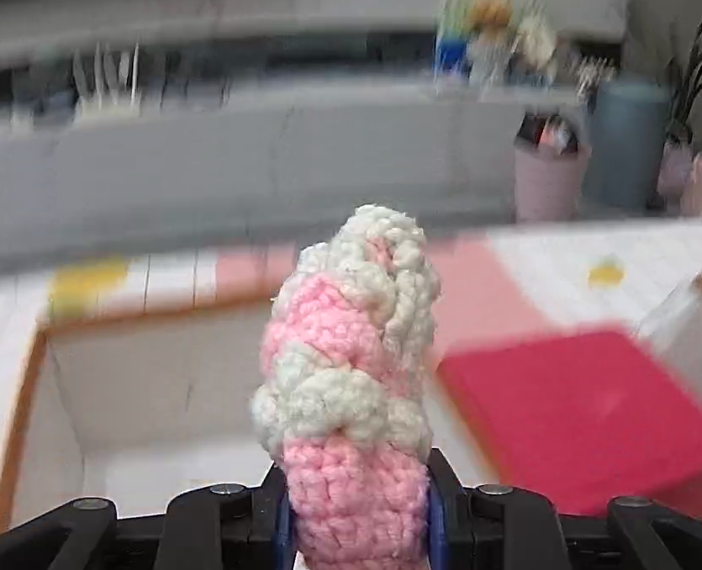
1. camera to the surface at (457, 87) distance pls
70 in
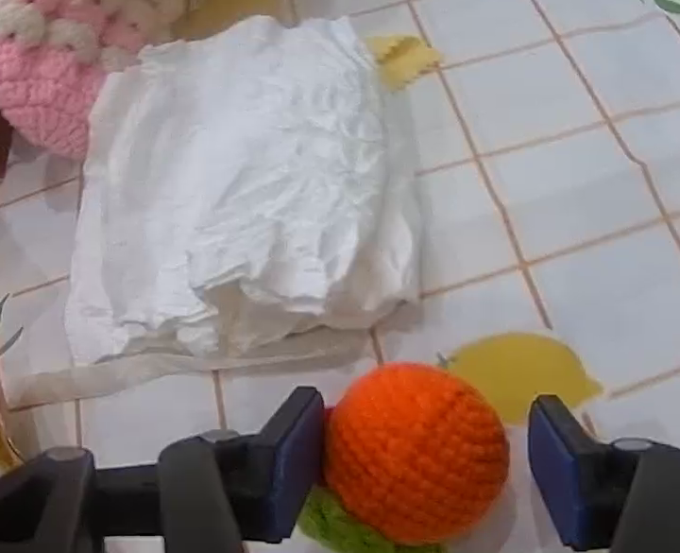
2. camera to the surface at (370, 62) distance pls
9 in
